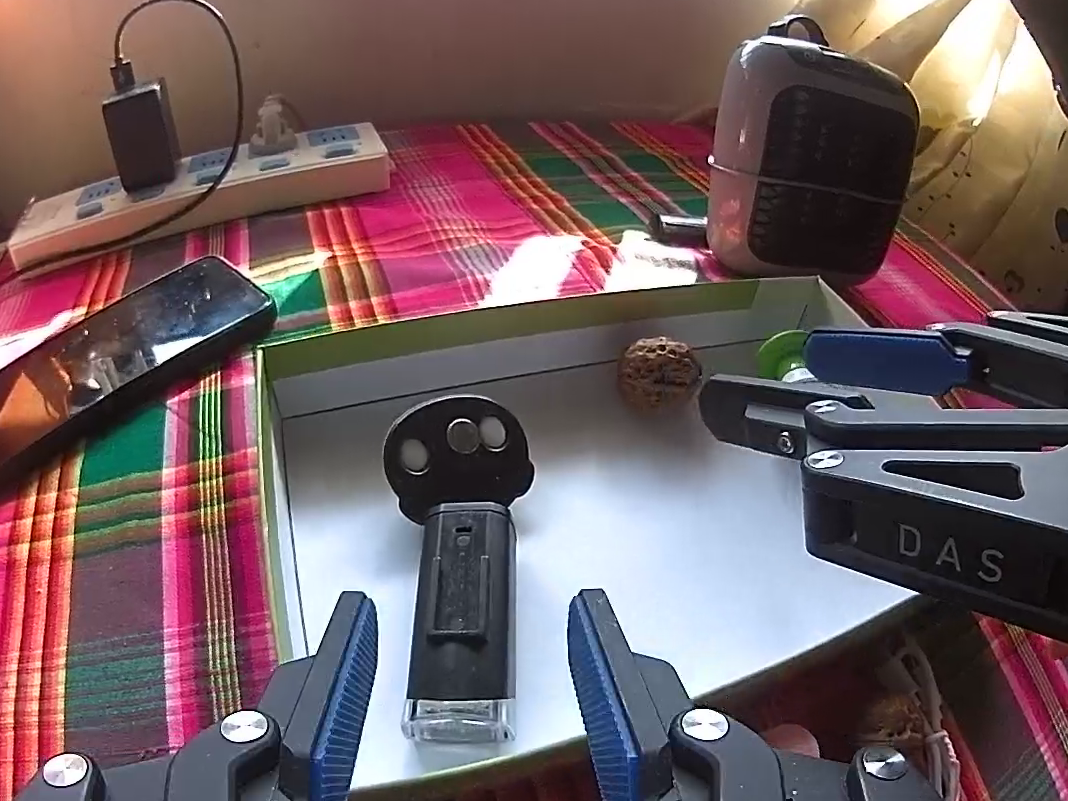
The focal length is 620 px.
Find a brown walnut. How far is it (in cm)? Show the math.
Location: (659, 370)
Edges: (647, 338), (669, 406)
Apparent size = sqrt((669 - 647)^2 + (406 - 338)^2) = 71 px
True size ≈ 2.6 cm
Depth = focal length * true size / apparent size = 620 * 2.6 / 71 = 22.7 cm
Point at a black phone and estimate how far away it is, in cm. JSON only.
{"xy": [109, 370], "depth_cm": 23.1}
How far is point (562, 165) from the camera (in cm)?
40.4
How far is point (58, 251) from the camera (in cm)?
31.0
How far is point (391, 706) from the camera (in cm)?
15.6
